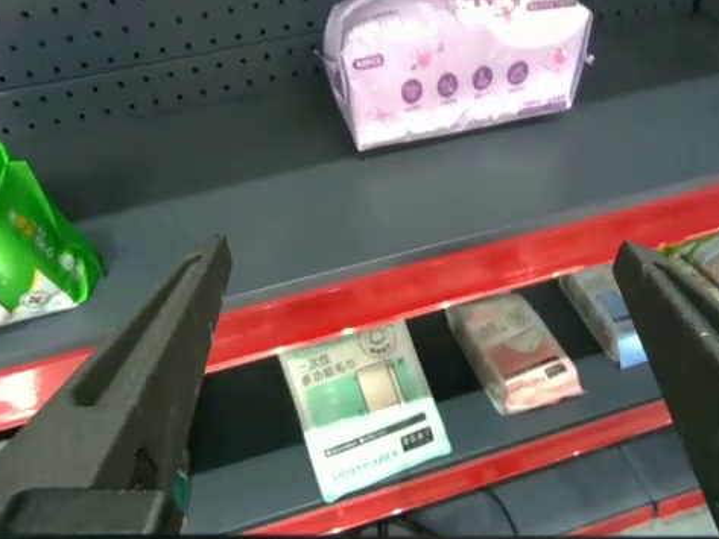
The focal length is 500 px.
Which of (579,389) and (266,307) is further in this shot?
(579,389)

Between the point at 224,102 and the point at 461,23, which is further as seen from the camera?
the point at 224,102

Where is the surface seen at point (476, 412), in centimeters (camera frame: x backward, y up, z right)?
(-71.1, -20.9, 17.1)

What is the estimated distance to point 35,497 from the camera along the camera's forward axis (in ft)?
0.223

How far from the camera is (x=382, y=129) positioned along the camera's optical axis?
0.429 metres

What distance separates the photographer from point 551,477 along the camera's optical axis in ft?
3.318

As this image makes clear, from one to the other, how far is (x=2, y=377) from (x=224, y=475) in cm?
43.4

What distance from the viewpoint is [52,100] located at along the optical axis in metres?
0.527

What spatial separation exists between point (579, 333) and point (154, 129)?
666mm

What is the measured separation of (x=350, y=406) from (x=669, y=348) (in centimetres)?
60.1

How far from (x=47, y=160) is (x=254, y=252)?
28.2cm

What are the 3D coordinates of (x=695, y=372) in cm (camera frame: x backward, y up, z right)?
(-9.1, -2.0, 6.4)

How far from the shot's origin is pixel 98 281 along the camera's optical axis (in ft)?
1.318

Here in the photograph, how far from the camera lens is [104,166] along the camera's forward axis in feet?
1.647

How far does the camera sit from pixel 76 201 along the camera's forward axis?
470mm

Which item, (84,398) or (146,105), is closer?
(84,398)

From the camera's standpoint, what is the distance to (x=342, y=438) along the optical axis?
0.658m

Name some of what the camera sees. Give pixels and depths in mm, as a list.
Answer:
- shelved pack (458, 66): 408 mm
